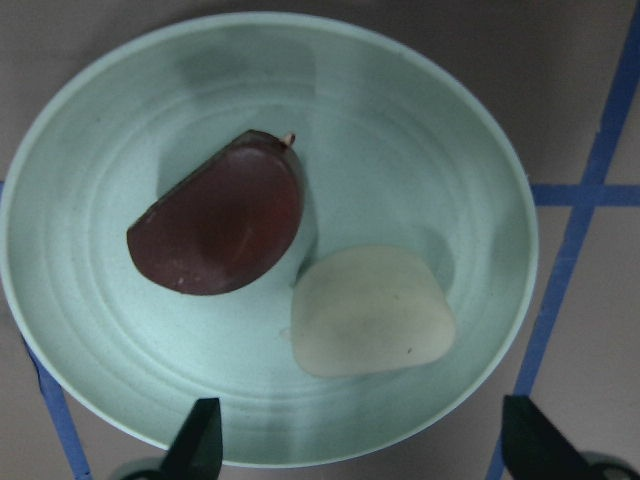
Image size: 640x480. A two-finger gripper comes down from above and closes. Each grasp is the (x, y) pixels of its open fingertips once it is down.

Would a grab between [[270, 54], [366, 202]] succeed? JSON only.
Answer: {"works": false, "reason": "slips"}

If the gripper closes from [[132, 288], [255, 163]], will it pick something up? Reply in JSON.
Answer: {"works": false, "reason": "finger_hits_object"}

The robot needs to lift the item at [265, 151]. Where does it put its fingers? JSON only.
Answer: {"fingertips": [[171, 133], [285, 257]]}

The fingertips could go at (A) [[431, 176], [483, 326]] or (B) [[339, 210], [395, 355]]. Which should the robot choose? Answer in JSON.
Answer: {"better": "B", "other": "slips"}

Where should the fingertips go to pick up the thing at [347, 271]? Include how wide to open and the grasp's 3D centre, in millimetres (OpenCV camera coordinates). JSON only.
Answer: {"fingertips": [[263, 300], [458, 289]], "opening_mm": 82, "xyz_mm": [16, 23, 194]}

